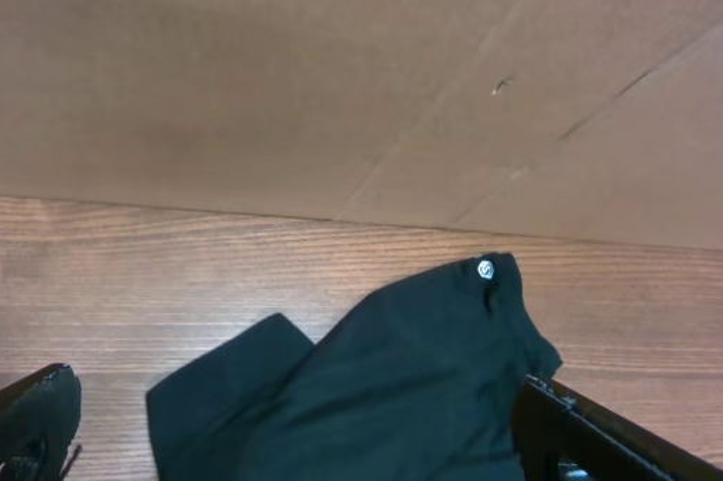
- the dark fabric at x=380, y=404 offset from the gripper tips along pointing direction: 9.8 inches
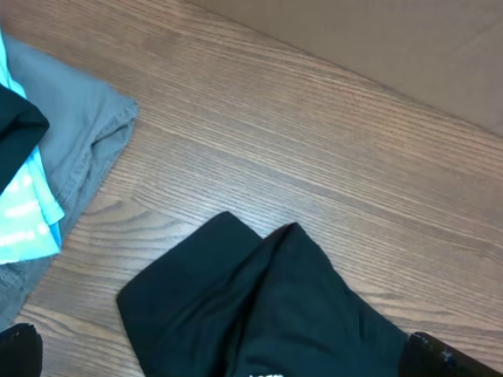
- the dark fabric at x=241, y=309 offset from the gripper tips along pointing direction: 9.2 inches
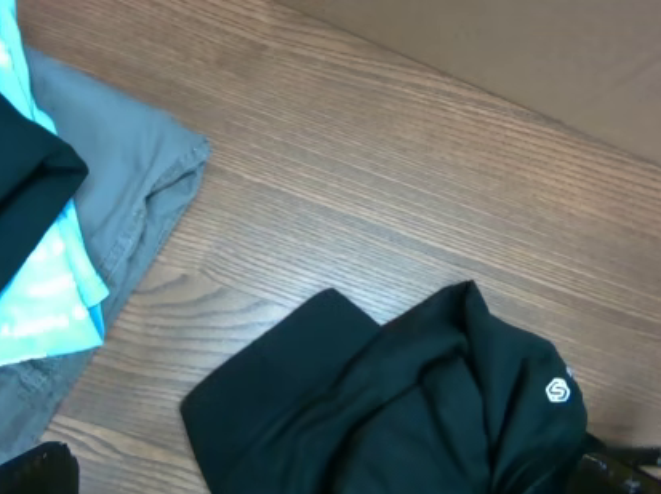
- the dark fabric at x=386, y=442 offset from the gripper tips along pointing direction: 8.8 inches
